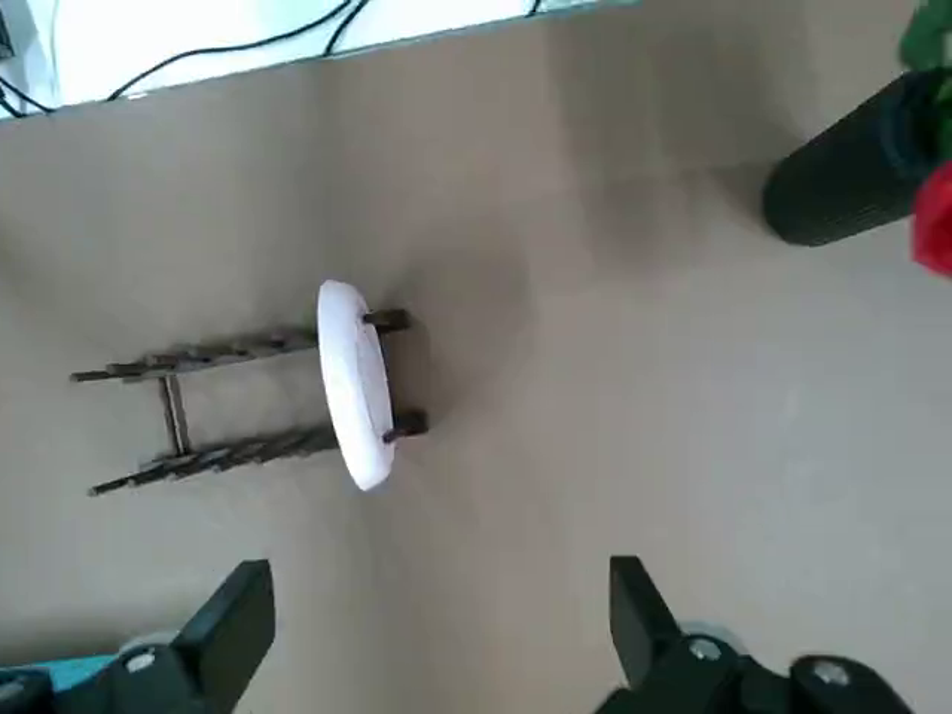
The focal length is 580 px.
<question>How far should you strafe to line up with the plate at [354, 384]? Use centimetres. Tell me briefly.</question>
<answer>Looks like 8.3 cm left.</answer>
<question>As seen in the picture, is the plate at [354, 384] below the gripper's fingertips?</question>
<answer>No.</answer>
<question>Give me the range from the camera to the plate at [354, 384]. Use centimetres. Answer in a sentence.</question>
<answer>It's about 42.4 cm away.</answer>
